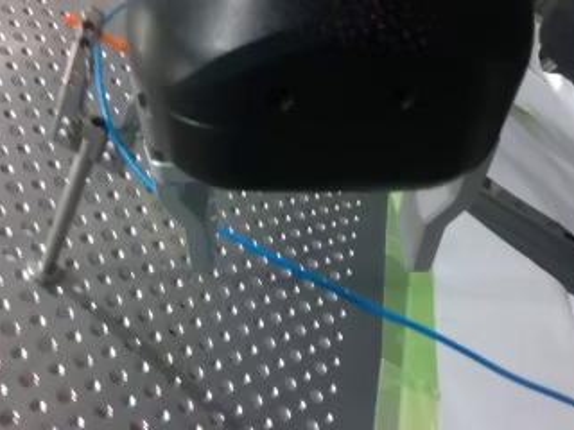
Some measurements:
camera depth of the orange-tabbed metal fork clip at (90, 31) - 19.1 centimetres
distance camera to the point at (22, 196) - 32.1 centimetres
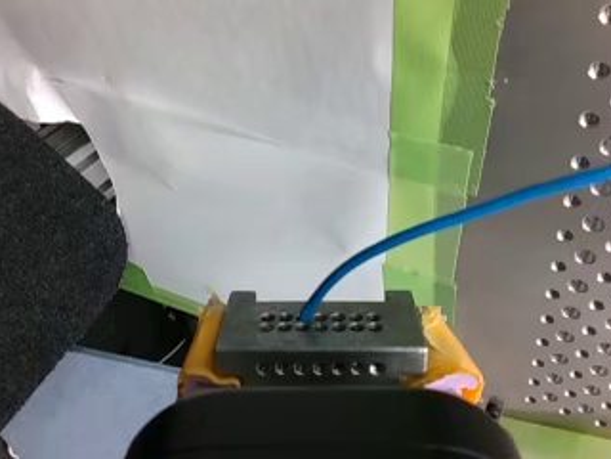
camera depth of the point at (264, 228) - 37.5 centimetres
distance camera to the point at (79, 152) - 47.5 centimetres
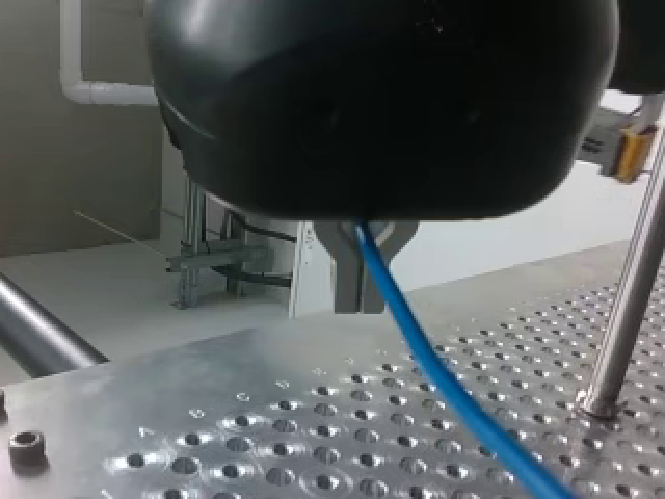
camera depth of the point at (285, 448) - 20.3 centimetres
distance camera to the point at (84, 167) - 241.6 centimetres
